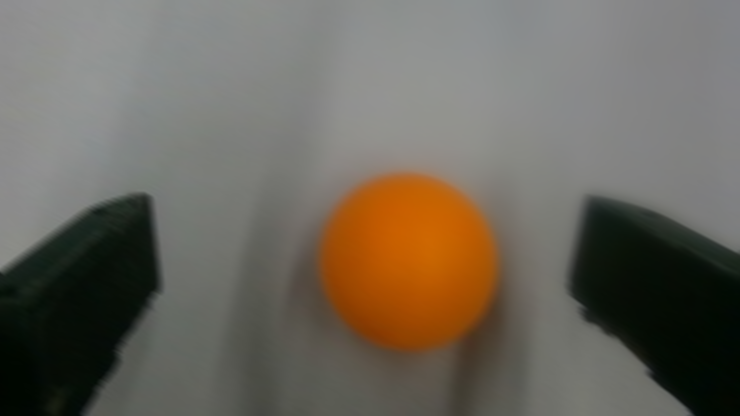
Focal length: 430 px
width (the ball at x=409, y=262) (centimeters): 3.8
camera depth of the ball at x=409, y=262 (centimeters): 8.4
